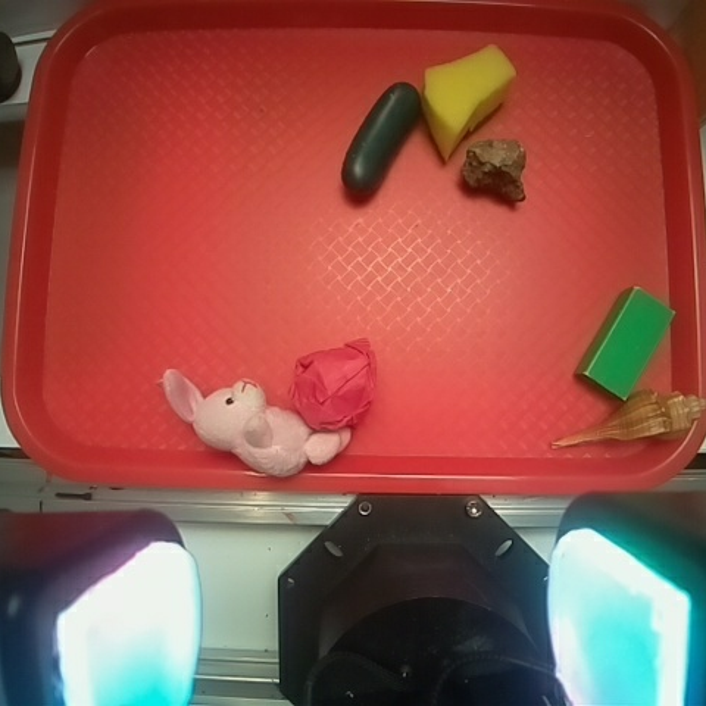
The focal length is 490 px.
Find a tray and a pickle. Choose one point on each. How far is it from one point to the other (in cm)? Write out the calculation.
Tray: at (178, 221), depth ≈ 28.9 cm
Pickle: at (378, 138), depth ≈ 27.4 cm
Offset across the image ≈ 12.7 cm
Depth offset = 28.9 - 27.4 = 1.5 cm
Total distance = √(offset across the image² + depth offset²) = √(12.7² + 1.5²) = 12.8 cm
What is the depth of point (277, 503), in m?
0.277
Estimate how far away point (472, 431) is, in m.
0.280
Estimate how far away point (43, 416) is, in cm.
27.7
